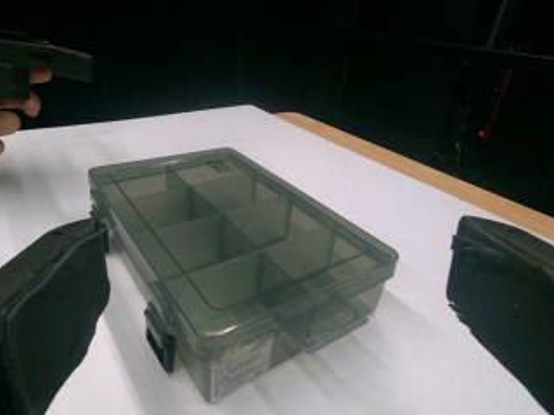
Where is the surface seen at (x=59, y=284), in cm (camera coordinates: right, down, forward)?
(-4.0, 1.4, 6.5)

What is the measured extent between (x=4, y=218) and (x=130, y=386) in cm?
20.7

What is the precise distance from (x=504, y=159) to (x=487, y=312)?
5.971ft

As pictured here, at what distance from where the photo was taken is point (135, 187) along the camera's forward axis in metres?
0.31

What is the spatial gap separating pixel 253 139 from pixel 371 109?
3.748 feet

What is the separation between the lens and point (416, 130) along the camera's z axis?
151.9 cm

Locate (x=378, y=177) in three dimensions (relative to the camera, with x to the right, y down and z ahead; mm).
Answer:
(116, -35, 447)

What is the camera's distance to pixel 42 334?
0.196ft

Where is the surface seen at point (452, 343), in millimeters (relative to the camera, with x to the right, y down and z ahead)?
(106, 83, 239)

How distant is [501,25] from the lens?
149.7cm

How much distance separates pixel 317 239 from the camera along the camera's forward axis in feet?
0.82

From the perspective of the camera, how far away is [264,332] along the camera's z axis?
17.7 centimetres

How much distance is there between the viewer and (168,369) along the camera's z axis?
7.50 inches

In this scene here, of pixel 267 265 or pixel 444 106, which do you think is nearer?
pixel 267 265

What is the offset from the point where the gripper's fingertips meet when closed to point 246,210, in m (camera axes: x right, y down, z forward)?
(-0.021, -0.005, 0.161)

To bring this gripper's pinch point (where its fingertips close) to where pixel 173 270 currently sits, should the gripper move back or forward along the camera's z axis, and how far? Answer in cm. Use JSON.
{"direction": "forward", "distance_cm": 8.1}

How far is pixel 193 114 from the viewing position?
59.7 cm

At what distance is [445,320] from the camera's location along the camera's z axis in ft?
0.84

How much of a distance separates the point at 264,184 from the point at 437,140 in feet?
4.47

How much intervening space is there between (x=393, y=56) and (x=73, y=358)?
5.112 ft

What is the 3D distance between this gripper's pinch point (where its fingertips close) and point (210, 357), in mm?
82

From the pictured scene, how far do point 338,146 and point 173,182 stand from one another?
0.28 m

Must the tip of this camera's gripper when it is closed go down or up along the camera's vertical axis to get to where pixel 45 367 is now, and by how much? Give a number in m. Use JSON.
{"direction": "down", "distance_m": 0.021}

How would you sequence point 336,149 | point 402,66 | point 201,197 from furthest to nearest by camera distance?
point 402,66
point 336,149
point 201,197

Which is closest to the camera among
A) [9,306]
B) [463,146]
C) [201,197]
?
[9,306]
